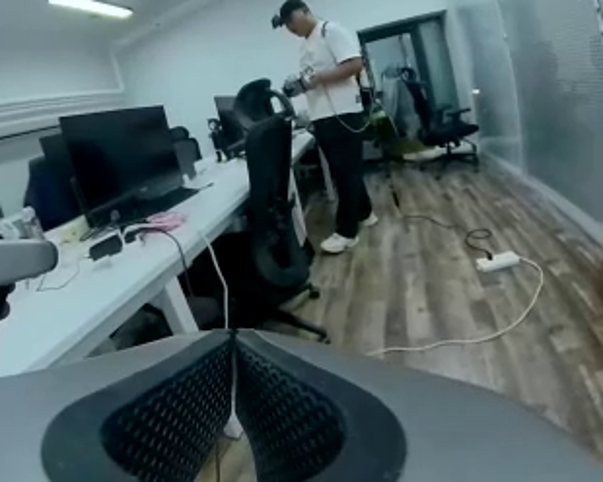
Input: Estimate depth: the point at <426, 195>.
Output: 259.9 cm
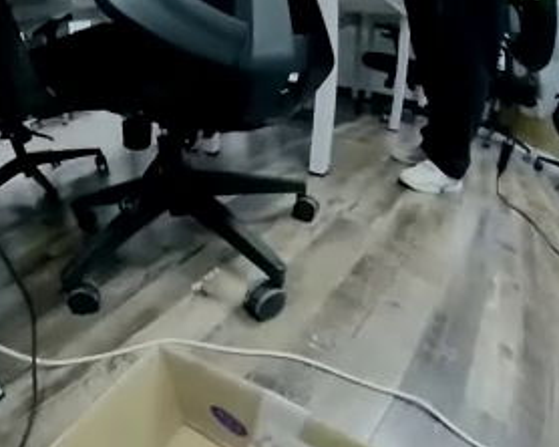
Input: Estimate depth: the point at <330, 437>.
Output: 22.9 cm
